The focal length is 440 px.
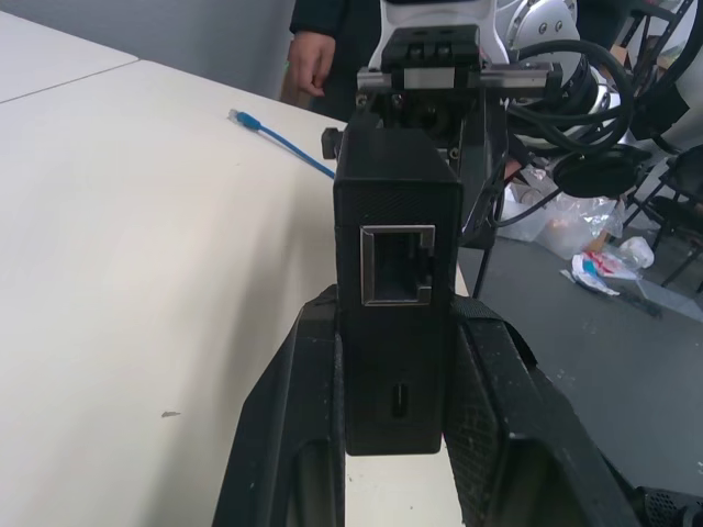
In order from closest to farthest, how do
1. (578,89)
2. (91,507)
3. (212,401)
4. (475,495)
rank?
1. (475,495)
2. (91,507)
3. (212,401)
4. (578,89)

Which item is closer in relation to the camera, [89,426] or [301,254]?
[89,426]

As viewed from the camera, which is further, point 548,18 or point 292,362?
point 548,18

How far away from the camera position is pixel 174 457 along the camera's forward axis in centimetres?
16.5

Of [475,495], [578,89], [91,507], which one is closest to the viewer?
[475,495]

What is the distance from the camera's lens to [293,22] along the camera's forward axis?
78.3 cm

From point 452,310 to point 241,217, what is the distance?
0.265 metres

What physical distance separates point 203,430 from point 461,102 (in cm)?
16.5

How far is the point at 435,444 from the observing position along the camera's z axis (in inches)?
3.34

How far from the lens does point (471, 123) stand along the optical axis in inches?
6.17

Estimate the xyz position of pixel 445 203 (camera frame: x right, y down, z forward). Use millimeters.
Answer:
(16, -11, 74)

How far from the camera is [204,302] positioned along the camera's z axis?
0.772ft

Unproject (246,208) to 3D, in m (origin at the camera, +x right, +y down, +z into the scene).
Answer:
(-0.081, -0.044, 0.335)

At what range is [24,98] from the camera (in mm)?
360

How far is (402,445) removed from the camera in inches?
3.40

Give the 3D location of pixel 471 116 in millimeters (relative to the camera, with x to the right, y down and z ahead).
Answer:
(44, -54, 156)

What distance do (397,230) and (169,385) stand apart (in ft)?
0.507

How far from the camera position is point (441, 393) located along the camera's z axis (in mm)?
82

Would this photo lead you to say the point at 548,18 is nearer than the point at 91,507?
No

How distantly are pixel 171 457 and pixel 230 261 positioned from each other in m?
0.132

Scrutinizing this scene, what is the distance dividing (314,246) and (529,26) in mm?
192

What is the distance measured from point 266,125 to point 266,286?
30.2 centimetres

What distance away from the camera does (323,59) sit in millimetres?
794
